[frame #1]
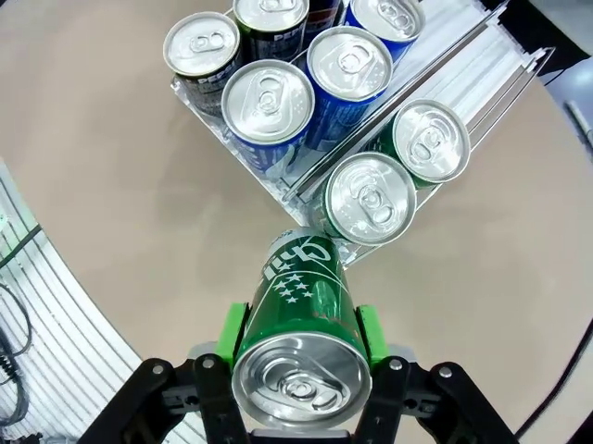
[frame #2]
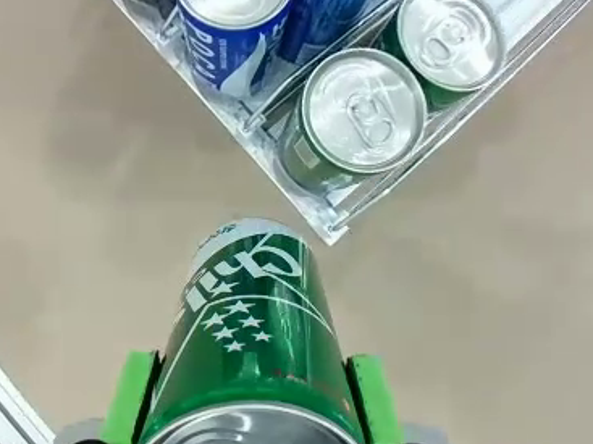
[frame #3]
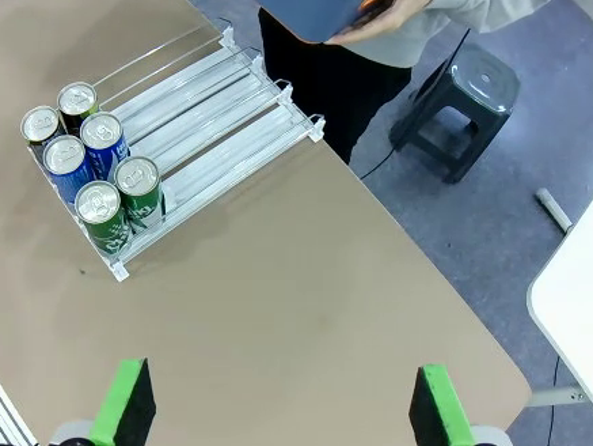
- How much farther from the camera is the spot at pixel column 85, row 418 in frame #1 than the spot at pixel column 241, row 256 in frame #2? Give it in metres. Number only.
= 0.272
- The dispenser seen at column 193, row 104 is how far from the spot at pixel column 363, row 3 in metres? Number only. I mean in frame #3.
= 0.324
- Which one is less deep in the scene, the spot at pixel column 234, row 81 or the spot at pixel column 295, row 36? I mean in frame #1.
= spot at pixel column 234, row 81
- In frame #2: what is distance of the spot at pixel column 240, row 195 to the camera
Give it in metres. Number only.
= 0.366
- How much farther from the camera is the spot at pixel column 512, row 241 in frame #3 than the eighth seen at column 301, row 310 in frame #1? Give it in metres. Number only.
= 1.717
